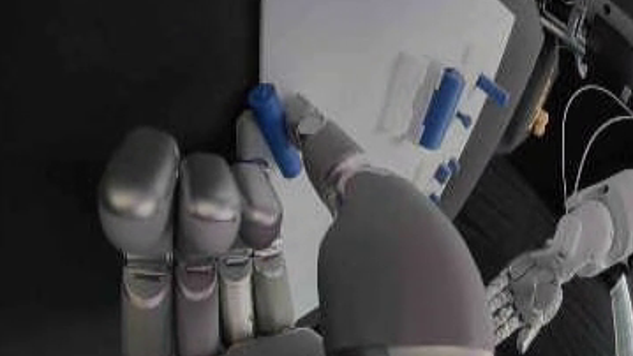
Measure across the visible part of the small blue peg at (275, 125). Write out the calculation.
True size ≈ 5.7 cm
Edge pixels: (256, 87), (299, 174)
Size in the image = sqrt((299 - 256)^2 + (174 - 87)^2) = 97 px
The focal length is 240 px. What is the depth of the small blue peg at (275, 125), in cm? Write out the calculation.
Depth = focal length * true size / size in the image = 240 * 5.7 / 97 = 14.1 cm
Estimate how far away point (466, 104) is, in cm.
26.3
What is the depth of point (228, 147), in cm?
13.6
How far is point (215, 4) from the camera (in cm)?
8.9
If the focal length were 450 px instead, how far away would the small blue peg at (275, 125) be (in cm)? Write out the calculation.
Depth = focal length * true size / size in the image = 450 * 5.7 / 97 = 26.4 cm
